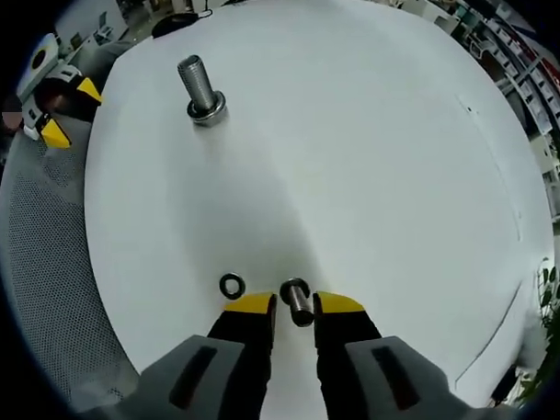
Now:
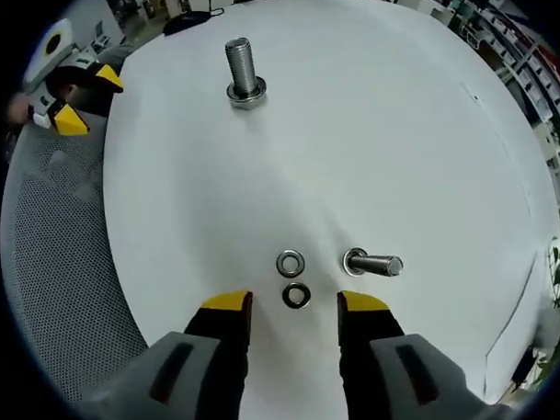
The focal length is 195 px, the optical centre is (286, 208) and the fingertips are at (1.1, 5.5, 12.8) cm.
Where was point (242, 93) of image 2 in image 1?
[202, 109]
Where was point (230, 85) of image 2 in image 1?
[192, 101]
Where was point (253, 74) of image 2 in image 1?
[210, 91]
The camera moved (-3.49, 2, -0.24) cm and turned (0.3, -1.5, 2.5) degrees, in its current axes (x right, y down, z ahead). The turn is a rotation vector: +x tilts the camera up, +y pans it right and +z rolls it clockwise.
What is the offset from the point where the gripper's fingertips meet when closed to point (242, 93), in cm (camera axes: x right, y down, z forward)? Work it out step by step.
Match in image 1: (202, 109)
Lens distortion: too large to triangulate
Depth by eye ≈ 14.9 cm
Right of the camera ≈ -4.0 cm
Down from the camera ≈ -10.3 cm
Offset = (right, down, depth) − fingertips = (-4.0, -10.3, 14.9) − (1.1, 5.5, 12.8) = (-5.1, -15.8, 2.1) cm
Between the fingers? no
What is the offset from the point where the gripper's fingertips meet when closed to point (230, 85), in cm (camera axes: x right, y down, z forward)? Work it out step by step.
Match in image 1: (192, 101)
Lens distortion: too large to triangulate
Depth by eye ≈ 15.2 cm
Right of the camera ≈ -5.3 cm
Down from the camera ≈ -11.6 cm
Offset = (right, down, depth) − fingertips = (-5.3, -11.6, 15.2) − (1.1, 5.5, 12.8) = (-6.4, -17.1, 2.4) cm
Between the fingers? no
